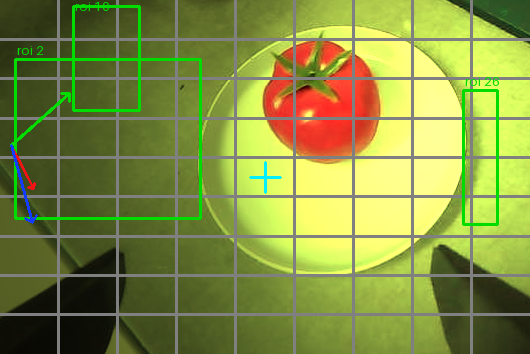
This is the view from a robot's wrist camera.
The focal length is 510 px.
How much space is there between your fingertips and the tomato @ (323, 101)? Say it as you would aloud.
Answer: Two hundred millimetres
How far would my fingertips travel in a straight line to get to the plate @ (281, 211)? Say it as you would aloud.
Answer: Two hundred thirty-nine millimetres
